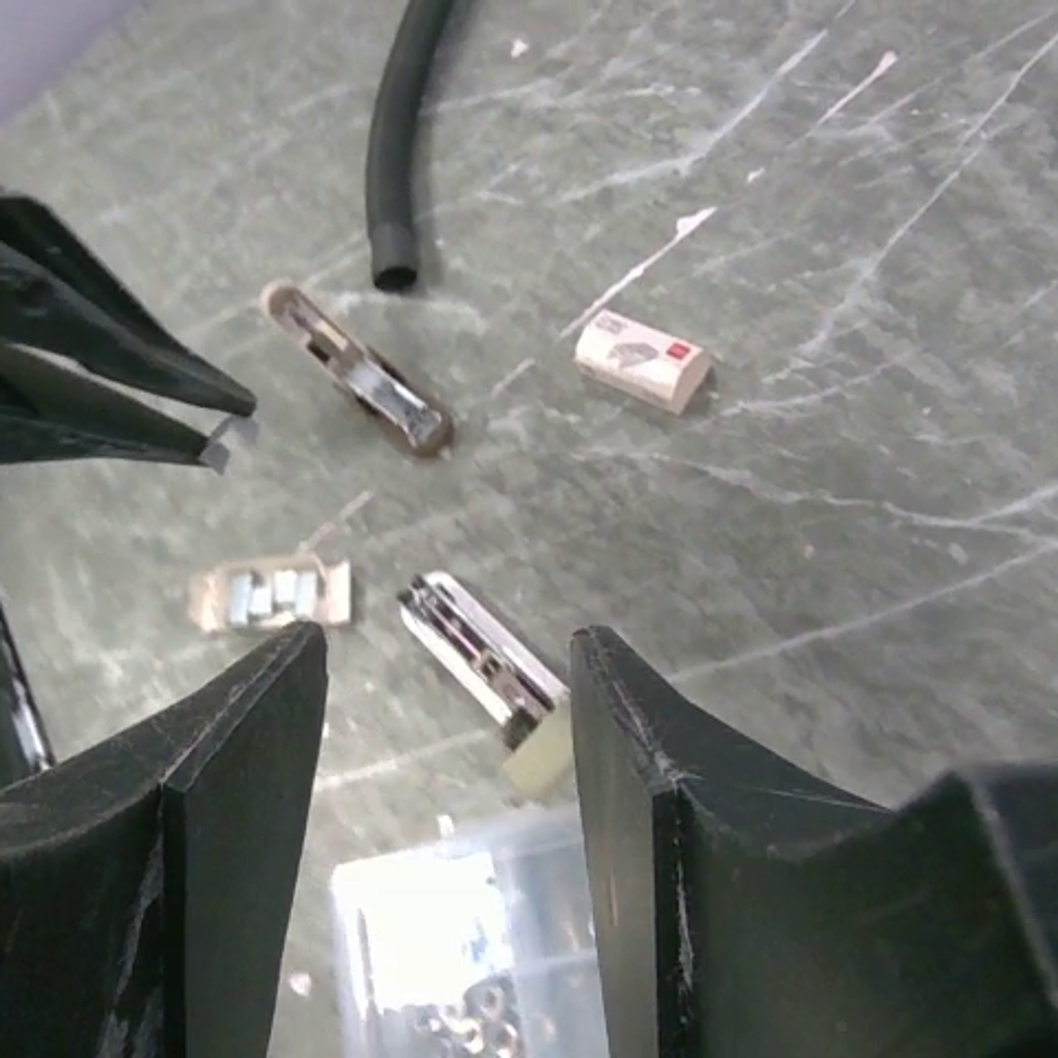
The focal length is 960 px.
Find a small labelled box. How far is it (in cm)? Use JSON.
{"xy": [633, 353], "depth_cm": 42.4}
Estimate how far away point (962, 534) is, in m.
0.365
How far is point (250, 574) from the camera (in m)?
0.479
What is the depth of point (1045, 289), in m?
0.388
